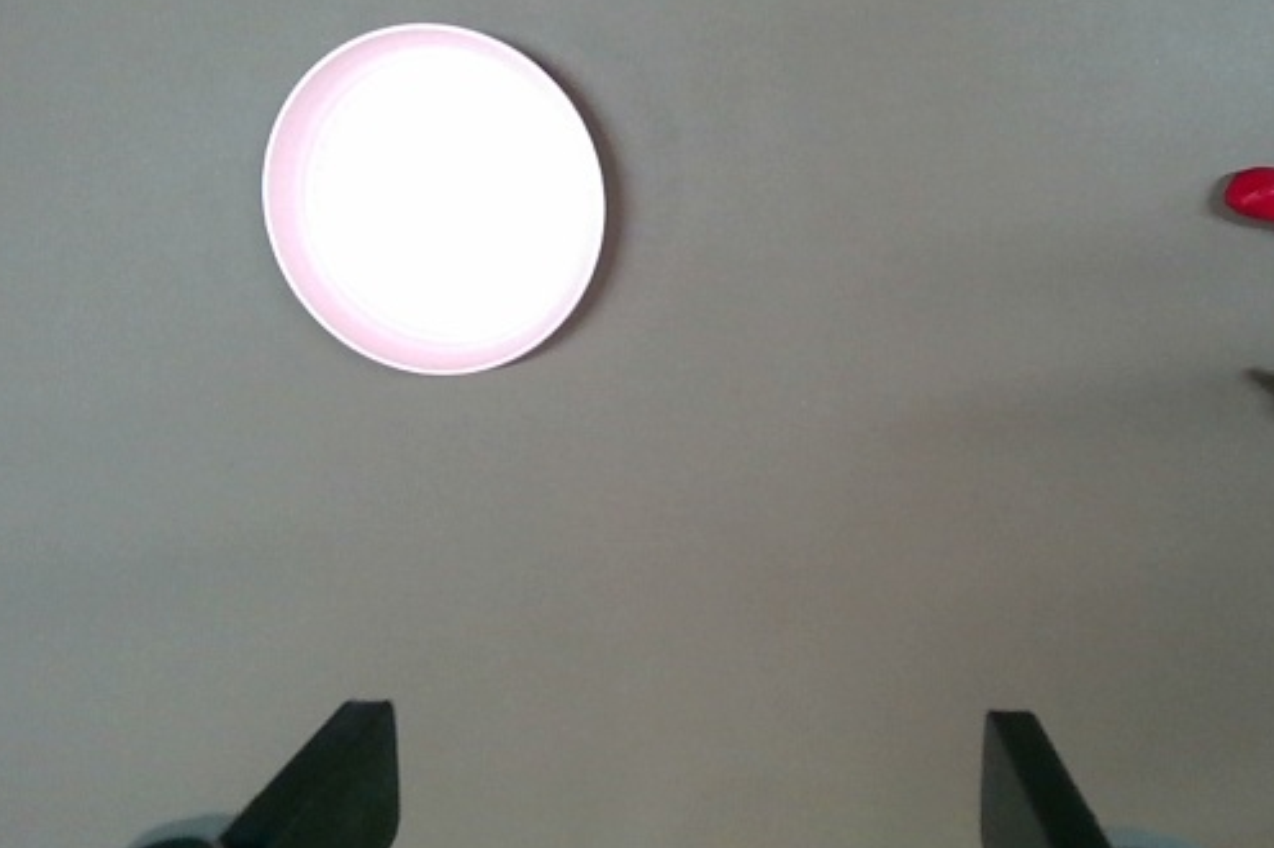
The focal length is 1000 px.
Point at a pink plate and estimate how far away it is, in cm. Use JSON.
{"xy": [430, 173], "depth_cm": 58.0}
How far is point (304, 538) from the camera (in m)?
0.64
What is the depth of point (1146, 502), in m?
0.62
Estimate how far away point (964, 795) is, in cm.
66.2
